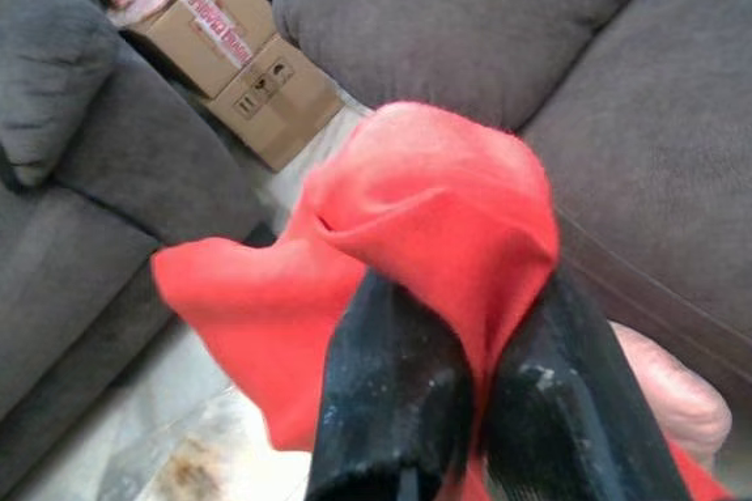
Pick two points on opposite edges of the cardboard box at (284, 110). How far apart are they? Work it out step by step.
Real size ~ 22.2 cm
Edge pixels: (243, 69), (311, 137)
Apparent size = sqrt((311 - 243)**2 + (137 - 69)**2) = 96 px
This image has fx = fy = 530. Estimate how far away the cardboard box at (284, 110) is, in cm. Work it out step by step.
Distance = focal length * real size / apparent size = 530 * 22.2 / 96 = 122.6 cm
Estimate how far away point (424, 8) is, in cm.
39.8
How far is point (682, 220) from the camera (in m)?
0.338
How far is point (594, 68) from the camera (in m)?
0.421
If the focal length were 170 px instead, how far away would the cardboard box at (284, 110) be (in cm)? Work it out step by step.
Distance = focal length * real size / apparent size = 170 * 22.2 / 96 = 39.3 cm
